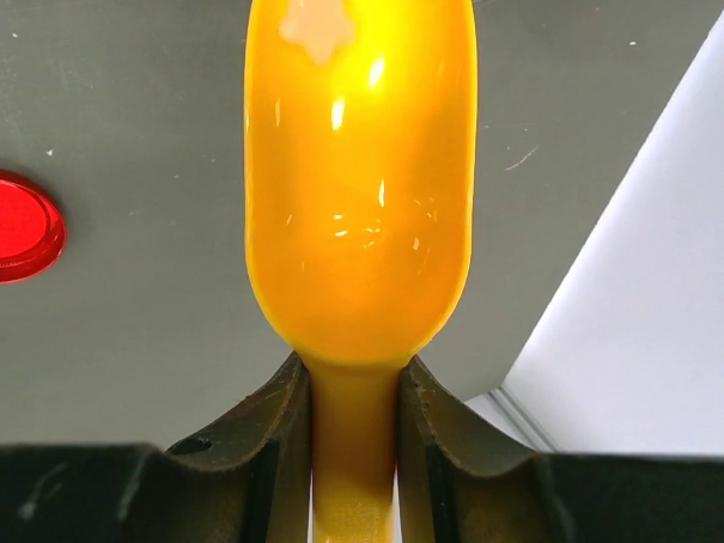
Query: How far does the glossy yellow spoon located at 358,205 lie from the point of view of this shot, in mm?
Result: 104 millimetres
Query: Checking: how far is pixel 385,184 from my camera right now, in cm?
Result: 10.3 centimetres
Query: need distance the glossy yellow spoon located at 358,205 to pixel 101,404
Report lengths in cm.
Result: 35.1 centimetres
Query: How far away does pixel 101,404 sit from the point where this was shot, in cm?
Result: 36.5 centimetres
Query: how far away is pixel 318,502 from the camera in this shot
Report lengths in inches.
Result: 4.5 inches
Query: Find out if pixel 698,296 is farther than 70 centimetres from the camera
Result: no
